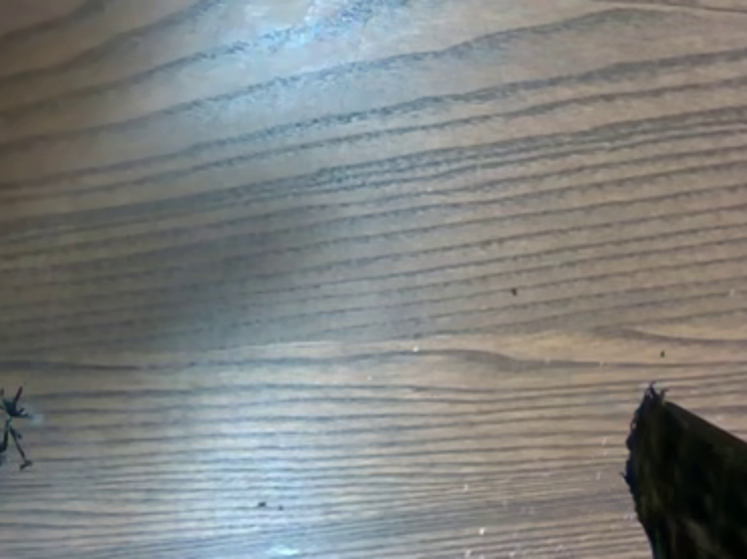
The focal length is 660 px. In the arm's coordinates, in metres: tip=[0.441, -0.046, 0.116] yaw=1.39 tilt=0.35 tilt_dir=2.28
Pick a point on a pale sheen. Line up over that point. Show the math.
Pale sheen: at (341, 17)
Going straight down, the gripper lands at: (234, 234)
Error right in the image ≈ 0.034 m
Error up in the image ≈ 0.068 m
Image right, in the arm's axes = (cos(yaw), sin(yaw)) = (cos(1.39), sin(1.39)) = (0.180, 0.984)
Image up, in the arm's axes = (-sin(yaw), cos(yaw)) = (-0.984, 0.180)
Move = error right × image right + error up × image up = 0.034 × (0.180, 0.984) + 0.068 × (-0.984, 0.180) = (-0.061, 0.046) m
Target = tip + move = (0.441, -0.046) + (-0.061, 0.046) = (0.380, 0.000) m
Length of the move = √((-0.061)² + 0.046²) = 0.076 m
Lined up before the move (within 0.02 m)? 0.076 ≥ 0.02, so no
